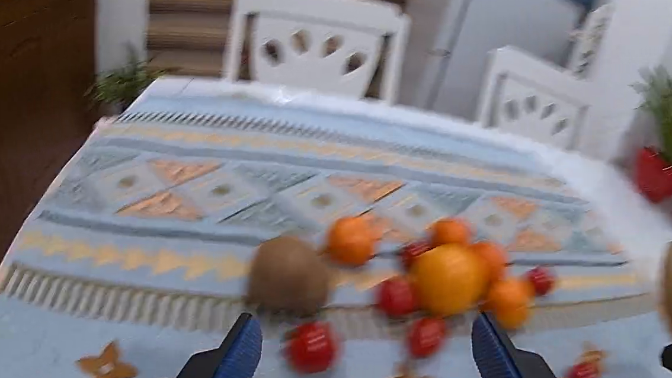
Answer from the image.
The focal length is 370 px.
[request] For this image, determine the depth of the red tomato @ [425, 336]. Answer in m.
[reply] 0.244 m
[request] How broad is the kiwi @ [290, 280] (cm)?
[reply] 5.5 cm
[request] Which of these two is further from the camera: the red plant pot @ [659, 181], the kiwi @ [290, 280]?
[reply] the red plant pot
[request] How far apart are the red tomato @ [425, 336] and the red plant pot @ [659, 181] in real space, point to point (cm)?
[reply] 84.6 cm
